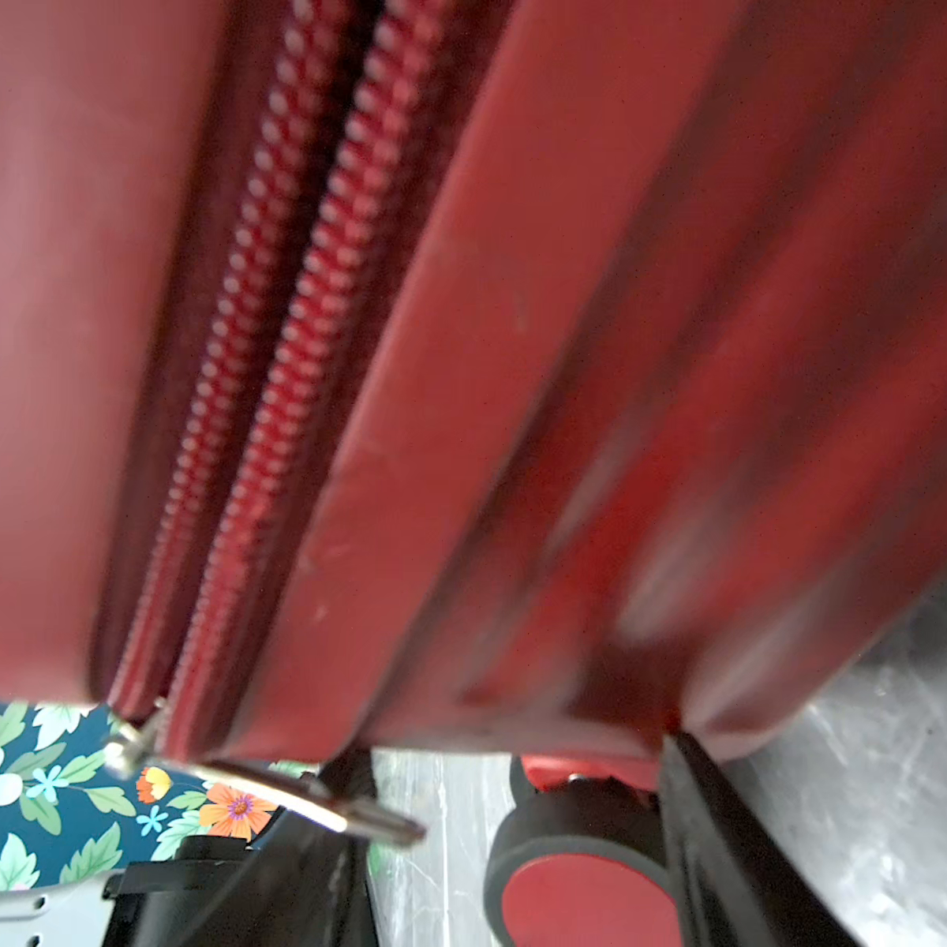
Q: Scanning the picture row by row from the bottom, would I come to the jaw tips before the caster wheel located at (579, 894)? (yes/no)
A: No.
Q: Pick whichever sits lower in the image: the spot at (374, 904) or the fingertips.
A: In the image, the spot at (374, 904) appears lower than the fingertips.
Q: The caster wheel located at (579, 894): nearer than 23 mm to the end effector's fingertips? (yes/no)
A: No
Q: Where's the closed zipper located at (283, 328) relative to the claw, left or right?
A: For the closed zipper located at (283, 328), it's left.
